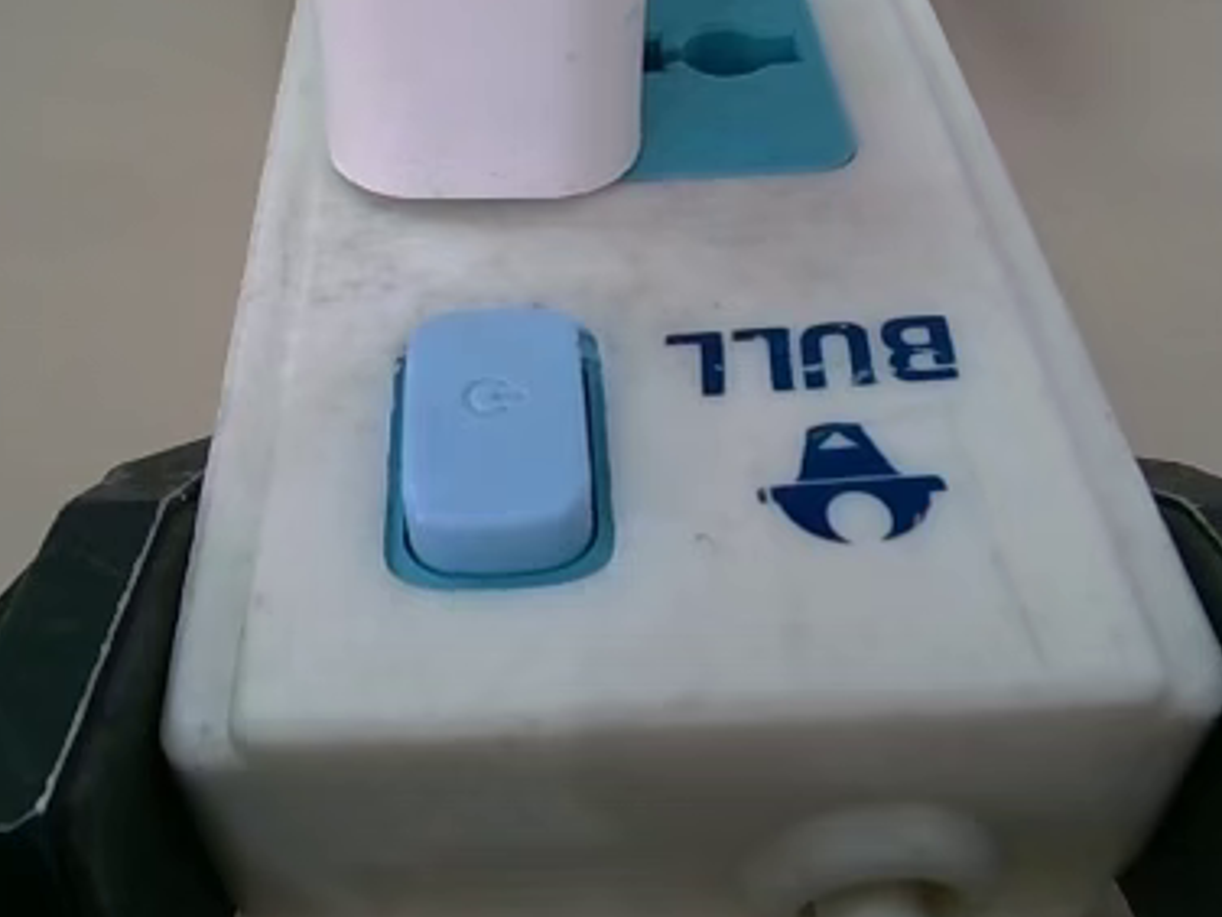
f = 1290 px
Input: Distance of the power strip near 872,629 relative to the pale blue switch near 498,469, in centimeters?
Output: It comes to 2.1 cm.
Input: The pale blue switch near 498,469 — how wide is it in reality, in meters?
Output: I'd estimate 0.011 m.
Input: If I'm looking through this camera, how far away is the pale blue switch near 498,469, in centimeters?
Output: Somewhere near 7.1 cm.
